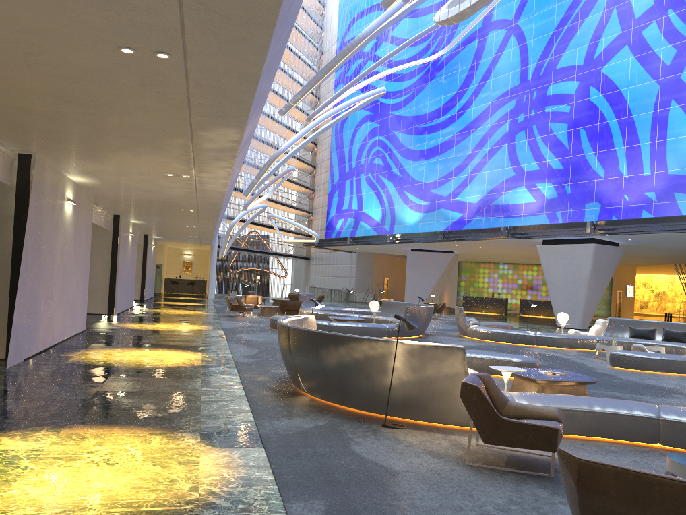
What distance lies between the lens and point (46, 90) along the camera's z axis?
20.8 ft

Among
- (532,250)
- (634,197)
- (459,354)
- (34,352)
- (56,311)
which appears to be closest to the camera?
(459,354)

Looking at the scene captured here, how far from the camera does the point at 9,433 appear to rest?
5.65m

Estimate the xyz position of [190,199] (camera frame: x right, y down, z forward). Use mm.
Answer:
(-3827, -1458, 15030)

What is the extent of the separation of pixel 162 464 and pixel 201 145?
16.2ft

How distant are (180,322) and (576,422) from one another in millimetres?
14685

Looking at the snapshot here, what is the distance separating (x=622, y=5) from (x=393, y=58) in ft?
58.6

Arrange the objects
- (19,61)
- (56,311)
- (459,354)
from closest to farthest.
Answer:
(19,61) < (459,354) < (56,311)

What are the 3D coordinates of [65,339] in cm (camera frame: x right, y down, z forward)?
(-601, 177, 1287)

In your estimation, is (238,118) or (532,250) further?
(532,250)

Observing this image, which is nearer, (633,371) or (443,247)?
(633,371)

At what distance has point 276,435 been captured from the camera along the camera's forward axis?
20.1 ft

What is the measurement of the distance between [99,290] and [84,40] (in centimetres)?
1689

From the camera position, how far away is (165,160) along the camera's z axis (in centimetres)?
997

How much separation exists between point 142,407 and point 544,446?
179 inches

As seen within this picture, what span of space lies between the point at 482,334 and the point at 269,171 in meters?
19.7

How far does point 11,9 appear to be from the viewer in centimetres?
436

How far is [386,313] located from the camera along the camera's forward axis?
71.6 ft

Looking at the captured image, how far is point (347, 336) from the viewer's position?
718cm

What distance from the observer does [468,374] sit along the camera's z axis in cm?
664

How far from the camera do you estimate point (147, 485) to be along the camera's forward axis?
4513 millimetres

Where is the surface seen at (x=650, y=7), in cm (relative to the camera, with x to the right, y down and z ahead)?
(1286, -1045, 2533)

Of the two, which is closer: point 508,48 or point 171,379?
point 171,379
